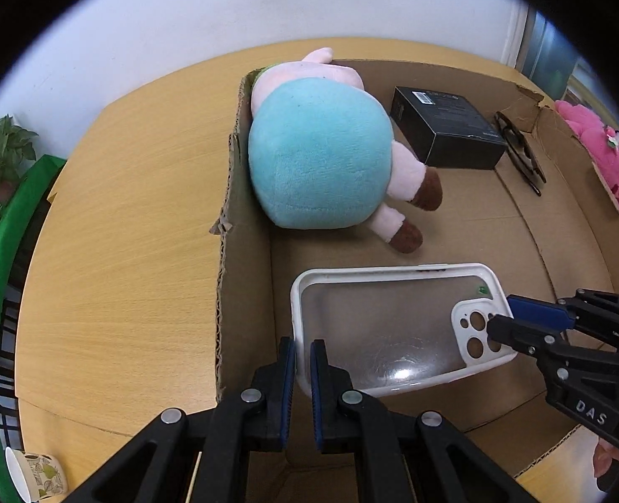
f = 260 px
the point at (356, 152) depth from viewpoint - 12.9 cm.
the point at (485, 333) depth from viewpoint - 14.6 cm.
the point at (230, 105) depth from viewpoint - 33.0 cm.
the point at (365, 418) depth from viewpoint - 6.3 cm.
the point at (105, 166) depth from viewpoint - 31.0 cm.
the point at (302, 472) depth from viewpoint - 12.2 cm.
